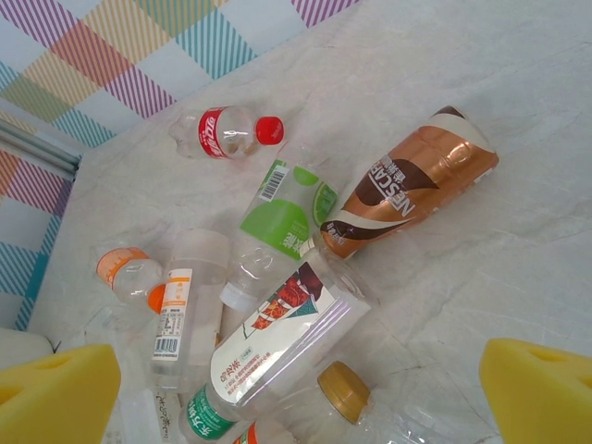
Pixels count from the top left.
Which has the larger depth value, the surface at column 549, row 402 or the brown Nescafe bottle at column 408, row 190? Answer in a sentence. Of the surface at column 549, row 402 and the brown Nescafe bottle at column 408, row 190, the camera is farther from the brown Nescafe bottle at column 408, row 190.
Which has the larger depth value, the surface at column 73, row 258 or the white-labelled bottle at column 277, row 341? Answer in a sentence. Of the surface at column 73, row 258 and the white-labelled bottle at column 277, row 341, the camera is farther from the surface at column 73, row 258.
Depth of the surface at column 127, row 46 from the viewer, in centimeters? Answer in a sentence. The surface at column 127, row 46 appears at a camera distance of 53.3 centimeters.
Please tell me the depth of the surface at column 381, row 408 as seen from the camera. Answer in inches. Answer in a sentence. The distance from the camera to the surface at column 381, row 408 is 10.2 inches.
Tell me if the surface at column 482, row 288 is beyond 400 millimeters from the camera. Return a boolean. false
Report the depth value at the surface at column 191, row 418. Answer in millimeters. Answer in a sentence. The surface at column 191, row 418 sits 287 millimeters from the camera.
